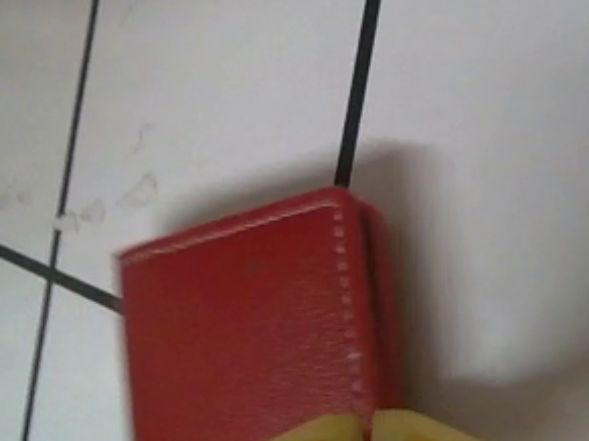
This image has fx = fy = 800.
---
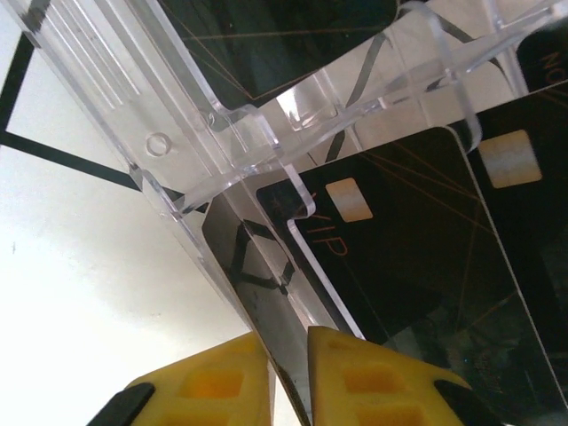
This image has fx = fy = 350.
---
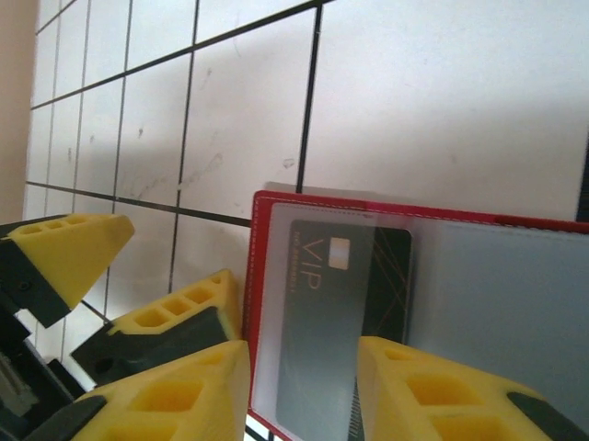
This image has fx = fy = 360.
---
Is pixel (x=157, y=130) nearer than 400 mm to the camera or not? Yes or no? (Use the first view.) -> yes
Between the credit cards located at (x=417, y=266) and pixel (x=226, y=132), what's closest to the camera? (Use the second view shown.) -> credit cards located at (x=417, y=266)
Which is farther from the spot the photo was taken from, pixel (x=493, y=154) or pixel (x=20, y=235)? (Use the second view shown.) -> pixel (x=20, y=235)
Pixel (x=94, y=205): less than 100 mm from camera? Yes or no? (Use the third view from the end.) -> no
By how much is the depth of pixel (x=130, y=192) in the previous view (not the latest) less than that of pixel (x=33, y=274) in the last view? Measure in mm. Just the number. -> 87
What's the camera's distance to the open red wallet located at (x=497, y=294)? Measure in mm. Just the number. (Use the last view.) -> 103
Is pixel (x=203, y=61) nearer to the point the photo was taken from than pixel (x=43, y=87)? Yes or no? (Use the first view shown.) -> yes
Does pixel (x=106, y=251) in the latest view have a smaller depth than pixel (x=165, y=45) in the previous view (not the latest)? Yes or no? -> no
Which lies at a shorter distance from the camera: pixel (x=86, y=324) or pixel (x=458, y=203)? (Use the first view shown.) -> pixel (x=458, y=203)
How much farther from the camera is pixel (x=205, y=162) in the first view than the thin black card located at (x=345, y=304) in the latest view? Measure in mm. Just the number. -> 57
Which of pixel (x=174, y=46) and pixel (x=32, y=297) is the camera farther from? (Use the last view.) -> pixel (x=174, y=46)
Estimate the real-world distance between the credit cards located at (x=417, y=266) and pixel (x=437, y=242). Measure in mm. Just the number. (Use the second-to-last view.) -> 9
